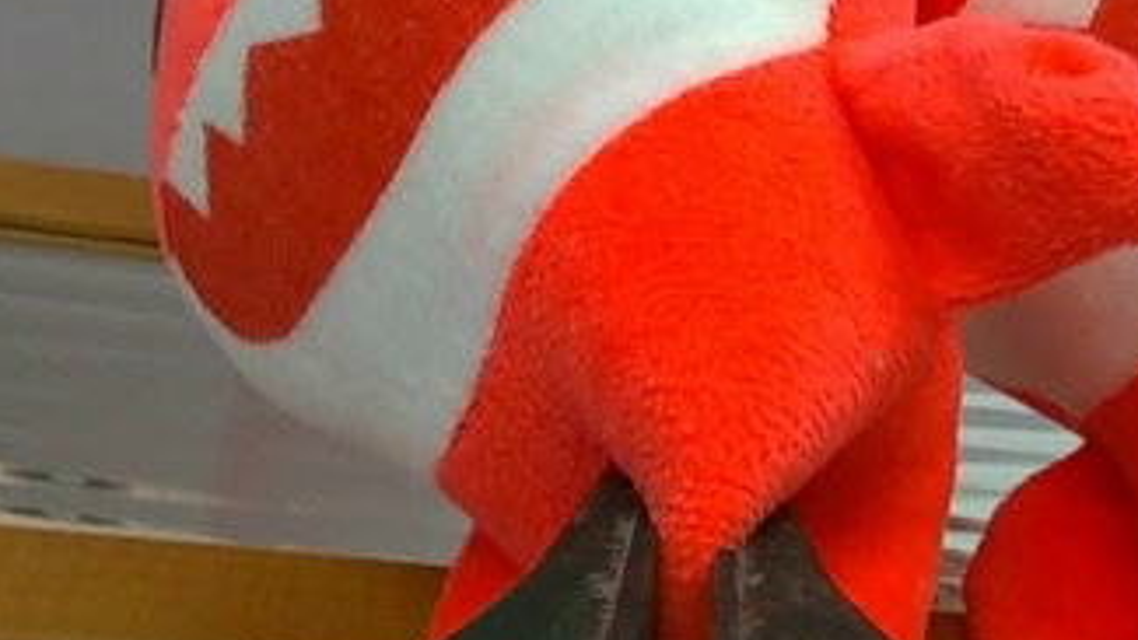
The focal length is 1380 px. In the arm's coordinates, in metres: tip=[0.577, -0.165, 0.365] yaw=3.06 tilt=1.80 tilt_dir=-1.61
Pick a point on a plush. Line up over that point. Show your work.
Plush: pixel (576, 166)
Where the gripper would land: (698, 490)
Error right in the image ~ -0.017 m
Error up in the image ~ 0.014 m
Image right, in the arm's axes = (cos(yaw), sin(yaw)) = (cos(3.06), sin(3.06)) = (-0.997, 0.082)
Image up, in the arm's axes = (-sin(yaw), cos(yaw)) = (-0.082, -0.997)
Move = error right * image right + error up * image up = -0.017 * (-0.997, 0.082) + 0.014 * (-0.082, -0.997) = (0.016, -0.015) m
Goal = tip + move = (0.577, -0.165) + (0.016, -0.015) = (0.593, -0.180) m
Distance to move = sqrt(0.016**2 + (-0.015)**2) = 0.022 m
Lined up before the move (within 0.02 m)? 0.022 >= 0.02, so no
